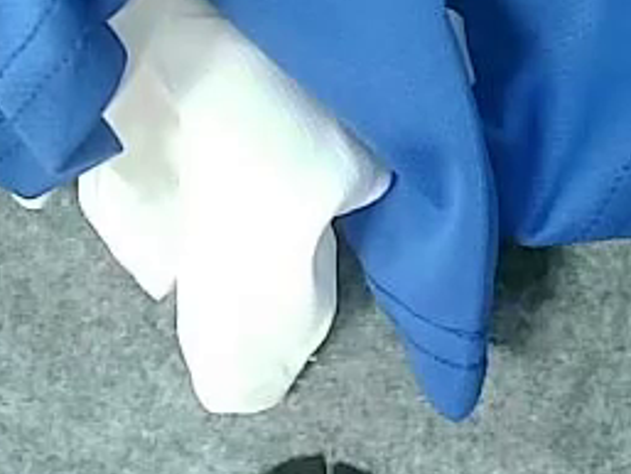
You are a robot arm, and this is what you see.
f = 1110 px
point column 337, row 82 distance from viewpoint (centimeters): 21
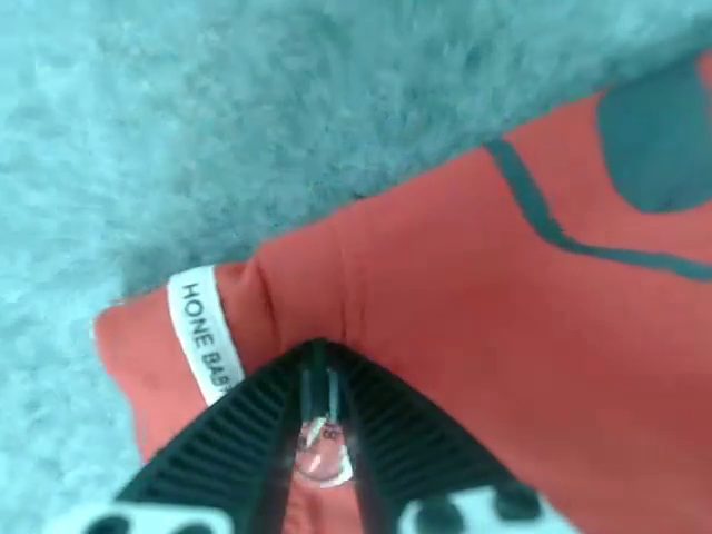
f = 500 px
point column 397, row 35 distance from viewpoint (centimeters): 11
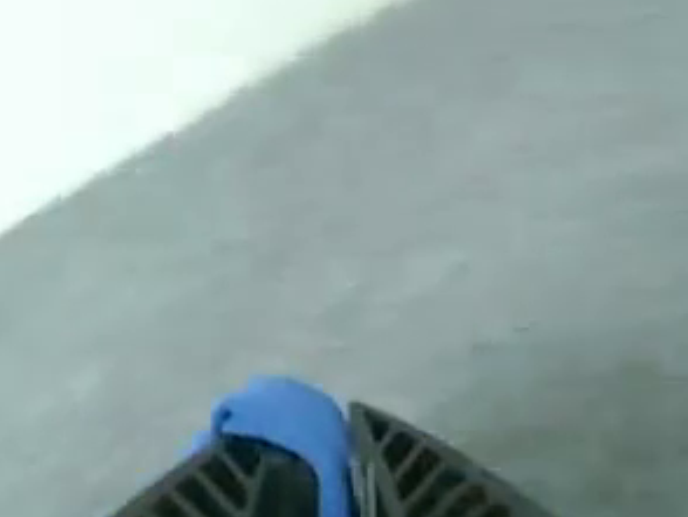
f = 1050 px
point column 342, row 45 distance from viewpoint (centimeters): 54
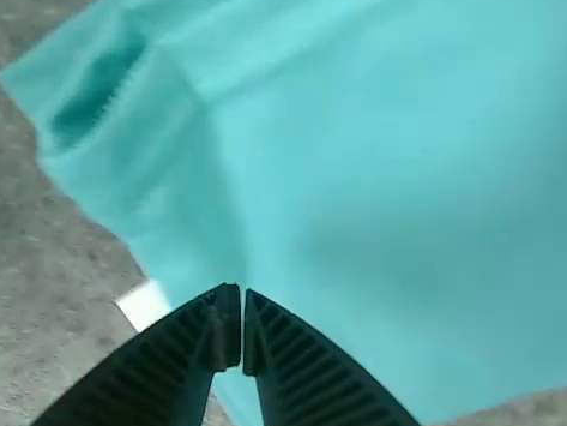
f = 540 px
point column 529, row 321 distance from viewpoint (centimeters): 18
